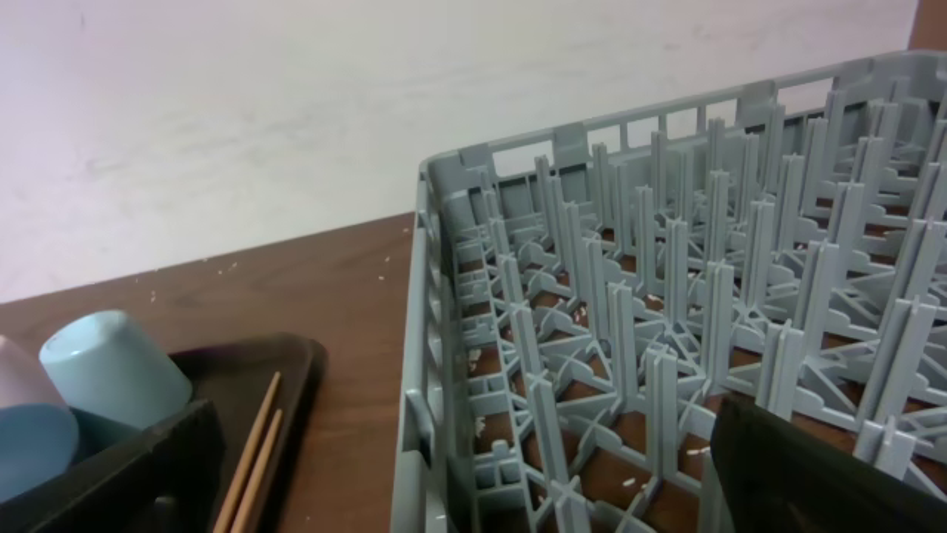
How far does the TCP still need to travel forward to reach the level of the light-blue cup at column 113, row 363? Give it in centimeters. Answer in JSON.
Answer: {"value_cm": 20.3}
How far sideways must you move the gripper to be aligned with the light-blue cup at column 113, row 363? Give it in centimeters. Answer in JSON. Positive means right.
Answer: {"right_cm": -25.3}
